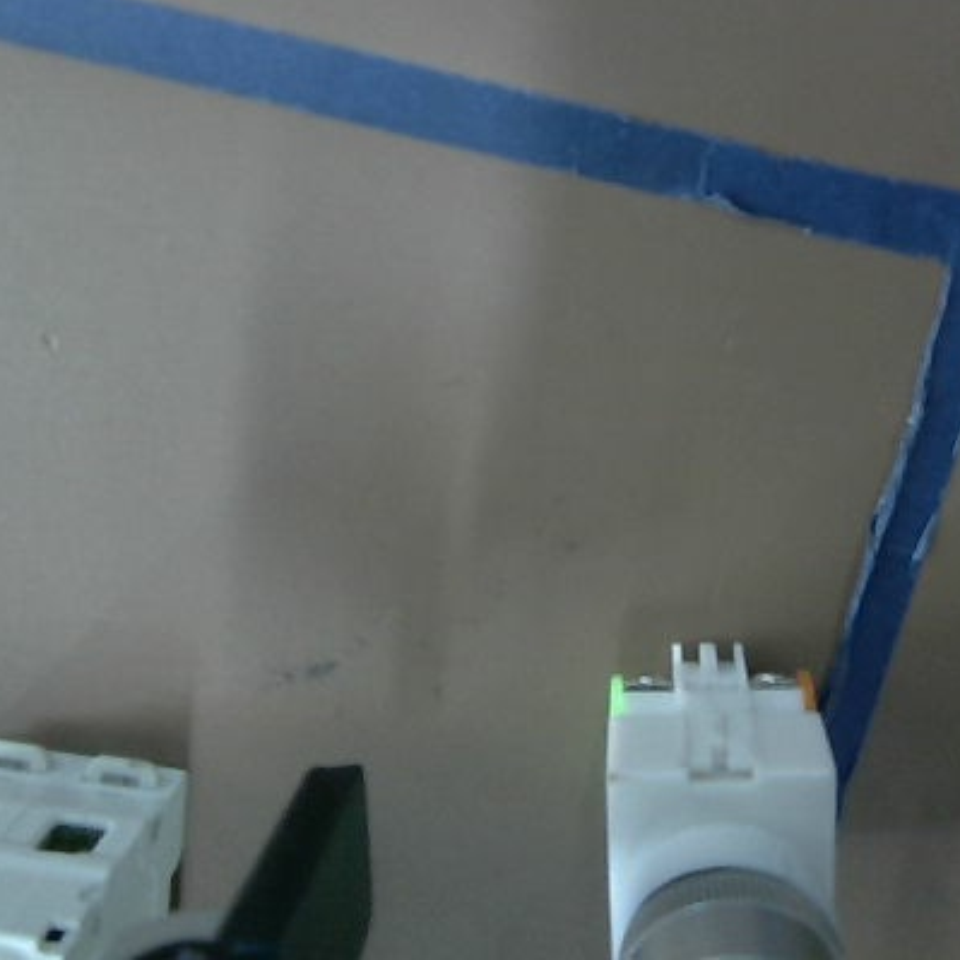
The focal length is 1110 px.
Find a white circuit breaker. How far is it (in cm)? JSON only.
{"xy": [3, 848], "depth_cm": 15.6}
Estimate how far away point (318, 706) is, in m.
0.180
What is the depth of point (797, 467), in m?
0.169
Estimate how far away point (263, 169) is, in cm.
15.9
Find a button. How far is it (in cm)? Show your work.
Position in the image: (718, 780)
Endpoints: (607, 801), (836, 801)
Span in the image = 836 - 607 = 229 px
Actual span ~ 3.0 cm
Depth = focal length * actual span / span in the image = 1110 * 3.0 / 229 = 14.5 cm
